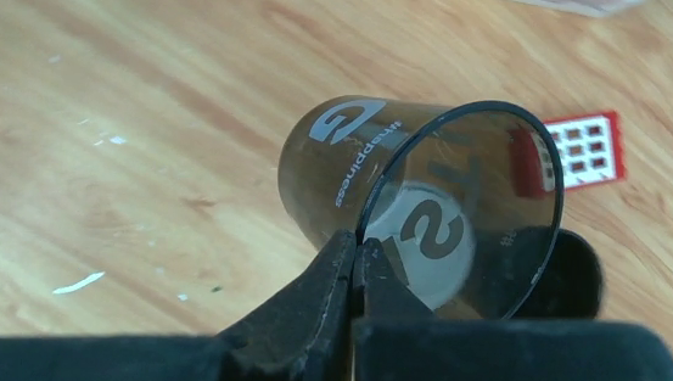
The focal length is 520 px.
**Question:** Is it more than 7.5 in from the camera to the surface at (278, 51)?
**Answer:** Yes.

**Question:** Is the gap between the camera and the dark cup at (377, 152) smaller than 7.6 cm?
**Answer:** No.

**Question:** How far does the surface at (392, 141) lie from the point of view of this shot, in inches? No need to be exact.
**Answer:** I'd say 6 in.

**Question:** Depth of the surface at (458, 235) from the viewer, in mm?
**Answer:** Approximately 198 mm.

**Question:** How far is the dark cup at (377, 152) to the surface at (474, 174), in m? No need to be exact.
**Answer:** Roughly 0.06 m in a straight line.

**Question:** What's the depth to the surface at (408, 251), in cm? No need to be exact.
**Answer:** Estimated at 20 cm.

